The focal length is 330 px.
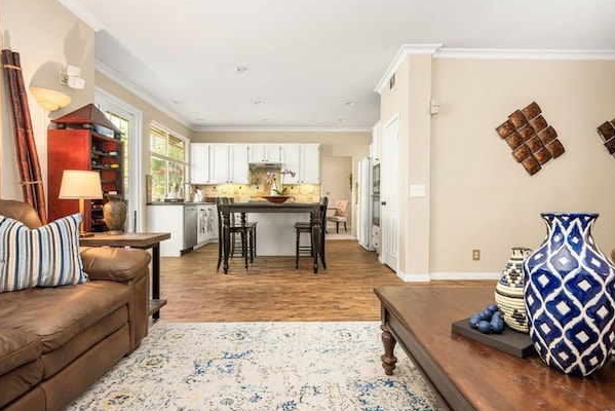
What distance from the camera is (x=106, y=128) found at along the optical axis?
3062 millimetres

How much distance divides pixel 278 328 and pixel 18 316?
1505mm

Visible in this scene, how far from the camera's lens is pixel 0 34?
2.33m

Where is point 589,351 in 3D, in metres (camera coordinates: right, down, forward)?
(0.77, 0.40, 0.86)

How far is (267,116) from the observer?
23.0 feet

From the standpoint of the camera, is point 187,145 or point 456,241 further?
point 187,145

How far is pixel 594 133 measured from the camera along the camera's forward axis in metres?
3.87

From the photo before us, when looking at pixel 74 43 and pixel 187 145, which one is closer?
pixel 74 43

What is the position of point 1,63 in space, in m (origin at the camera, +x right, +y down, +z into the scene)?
(-2.13, -0.99, 2.33)

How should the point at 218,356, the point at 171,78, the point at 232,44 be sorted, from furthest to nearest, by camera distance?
the point at 171,78 > the point at 232,44 > the point at 218,356

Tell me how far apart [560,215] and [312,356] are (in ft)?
5.06

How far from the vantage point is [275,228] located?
549 cm

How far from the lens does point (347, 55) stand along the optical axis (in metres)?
3.99

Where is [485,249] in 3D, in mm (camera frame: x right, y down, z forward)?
(2160, 532, 3893)

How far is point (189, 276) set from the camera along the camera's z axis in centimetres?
409

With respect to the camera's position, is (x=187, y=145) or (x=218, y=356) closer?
(x=218, y=356)

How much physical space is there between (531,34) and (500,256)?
8.19 ft

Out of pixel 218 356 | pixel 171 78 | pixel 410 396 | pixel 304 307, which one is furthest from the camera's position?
pixel 171 78

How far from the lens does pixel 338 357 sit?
1.95m

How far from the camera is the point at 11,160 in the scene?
242 cm

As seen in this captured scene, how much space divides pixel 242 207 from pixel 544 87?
407 cm

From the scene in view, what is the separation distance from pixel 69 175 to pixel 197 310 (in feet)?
4.71

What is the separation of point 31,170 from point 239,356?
210 cm
